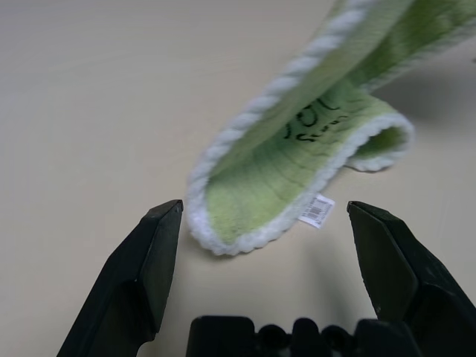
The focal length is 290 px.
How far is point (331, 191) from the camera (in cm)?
20.5
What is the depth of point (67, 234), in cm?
17.8
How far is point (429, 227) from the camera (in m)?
0.184
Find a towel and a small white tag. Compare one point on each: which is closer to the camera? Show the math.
Towel: pixel (314, 123), depth ≈ 24.8 cm
Small white tag: pixel (320, 208), depth ≈ 19.2 cm
Comparison: 19.2 < 24.8
Closer: small white tag
